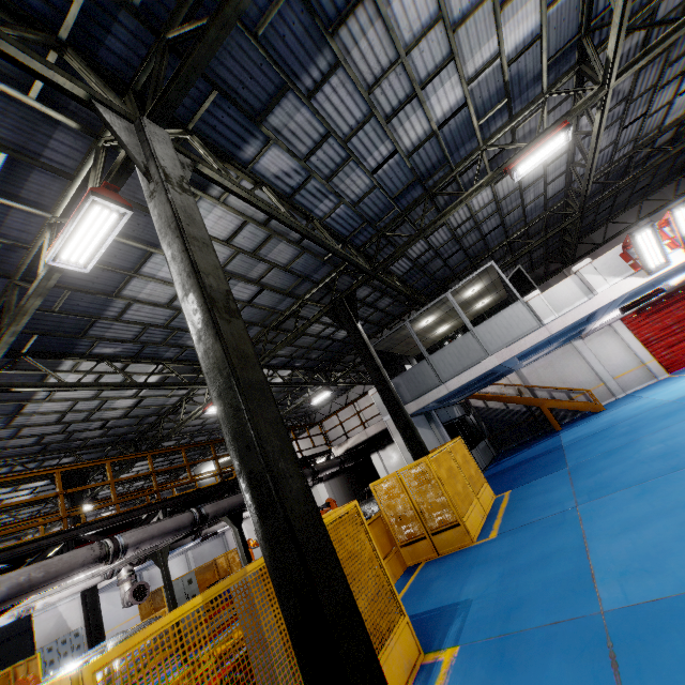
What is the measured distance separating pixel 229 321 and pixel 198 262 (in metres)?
0.80

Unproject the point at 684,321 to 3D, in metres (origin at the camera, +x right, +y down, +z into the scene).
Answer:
(18.69, -1.14, 18.72)

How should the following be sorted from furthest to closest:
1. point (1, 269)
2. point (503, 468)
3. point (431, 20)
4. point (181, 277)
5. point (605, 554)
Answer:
point (503, 468) > point (1, 269) > point (431, 20) > point (605, 554) > point (181, 277)

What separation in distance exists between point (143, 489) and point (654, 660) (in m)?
13.8

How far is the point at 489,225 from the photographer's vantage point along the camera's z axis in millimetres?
14688

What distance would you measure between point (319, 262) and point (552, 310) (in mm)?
8111

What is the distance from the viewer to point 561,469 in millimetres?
10984

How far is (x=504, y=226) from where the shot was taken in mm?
15234

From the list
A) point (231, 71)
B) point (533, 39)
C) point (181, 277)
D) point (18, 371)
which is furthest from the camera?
point (18, 371)

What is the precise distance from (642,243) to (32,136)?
1432 centimetres

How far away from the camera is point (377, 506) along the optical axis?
58.9 feet

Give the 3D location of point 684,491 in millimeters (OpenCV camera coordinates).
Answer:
(5757, 2513, 5766)

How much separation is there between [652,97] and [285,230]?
531 inches

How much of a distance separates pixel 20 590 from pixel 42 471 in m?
2.31

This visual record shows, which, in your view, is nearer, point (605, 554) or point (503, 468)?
point (605, 554)

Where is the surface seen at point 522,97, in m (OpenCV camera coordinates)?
(4.85, -6.58, 9.22)

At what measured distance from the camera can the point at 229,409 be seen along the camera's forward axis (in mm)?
3273

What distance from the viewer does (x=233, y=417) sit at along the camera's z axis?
10.6 ft

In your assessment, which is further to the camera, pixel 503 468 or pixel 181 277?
pixel 503 468

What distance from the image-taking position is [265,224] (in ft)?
29.4

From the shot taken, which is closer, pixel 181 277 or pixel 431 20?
pixel 181 277

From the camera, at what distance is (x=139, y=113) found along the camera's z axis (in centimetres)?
504

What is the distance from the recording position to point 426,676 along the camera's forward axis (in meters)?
4.45
